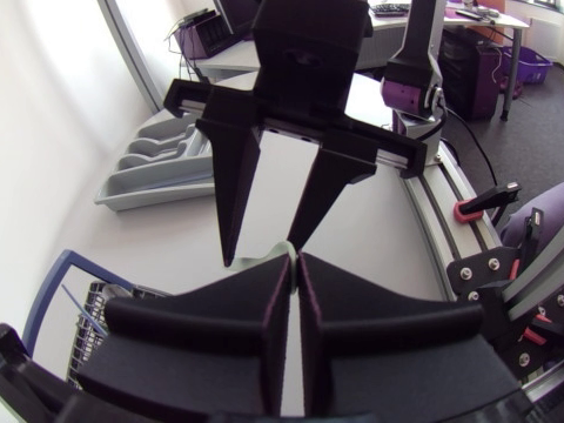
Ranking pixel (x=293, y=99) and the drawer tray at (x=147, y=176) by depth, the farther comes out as the drawer tray at (x=147, y=176).
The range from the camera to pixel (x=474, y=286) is 222 millimetres.
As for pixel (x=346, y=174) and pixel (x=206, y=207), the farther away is pixel (x=206, y=207).
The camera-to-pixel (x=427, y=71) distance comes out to 275 millimetres.
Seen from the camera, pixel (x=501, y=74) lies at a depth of 1045 millimetres.
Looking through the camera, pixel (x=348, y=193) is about 405 millimetres away.
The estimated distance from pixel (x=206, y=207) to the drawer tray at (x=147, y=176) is 196 millimetres.
